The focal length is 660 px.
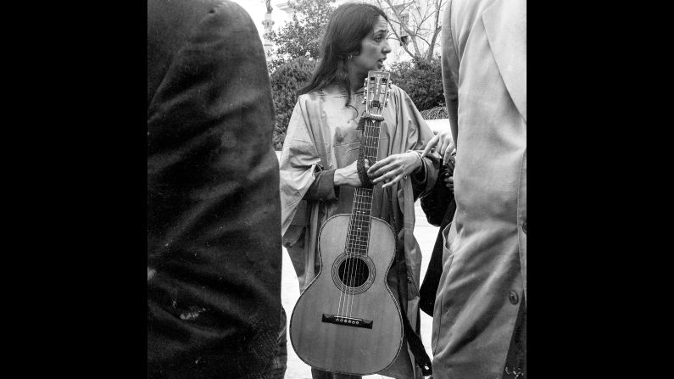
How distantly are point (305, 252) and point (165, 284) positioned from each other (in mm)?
2412

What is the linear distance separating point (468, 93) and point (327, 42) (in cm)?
183

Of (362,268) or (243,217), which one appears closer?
(243,217)

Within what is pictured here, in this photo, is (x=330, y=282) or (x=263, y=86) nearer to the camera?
(x=263, y=86)

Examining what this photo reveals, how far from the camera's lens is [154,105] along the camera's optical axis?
1041 mm

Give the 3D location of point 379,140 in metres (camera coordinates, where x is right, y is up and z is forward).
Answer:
(0.21, 0.24, 3.27)

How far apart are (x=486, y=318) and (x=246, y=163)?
87 centimetres

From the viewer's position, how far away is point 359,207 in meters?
3.17

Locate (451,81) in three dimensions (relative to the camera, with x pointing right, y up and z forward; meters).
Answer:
(0.36, 0.34, 2.08)

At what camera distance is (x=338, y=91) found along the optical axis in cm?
346

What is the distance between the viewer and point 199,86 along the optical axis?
1.05m

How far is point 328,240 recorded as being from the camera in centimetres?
317

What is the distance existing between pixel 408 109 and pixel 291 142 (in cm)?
64

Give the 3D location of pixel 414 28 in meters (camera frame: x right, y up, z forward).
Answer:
(2.32, 4.79, 19.59)

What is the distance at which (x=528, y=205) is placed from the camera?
1117 mm

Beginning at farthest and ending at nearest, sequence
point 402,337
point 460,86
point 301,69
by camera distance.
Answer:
point 301,69 → point 402,337 → point 460,86

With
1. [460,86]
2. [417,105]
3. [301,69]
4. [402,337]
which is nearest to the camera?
[460,86]

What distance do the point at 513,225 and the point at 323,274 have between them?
5.33 feet

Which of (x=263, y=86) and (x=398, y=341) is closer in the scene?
(x=263, y=86)

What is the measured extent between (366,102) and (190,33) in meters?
2.22

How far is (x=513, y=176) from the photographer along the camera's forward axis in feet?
5.32

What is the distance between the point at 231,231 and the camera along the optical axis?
1.06 meters

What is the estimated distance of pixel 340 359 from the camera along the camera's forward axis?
3.03 m
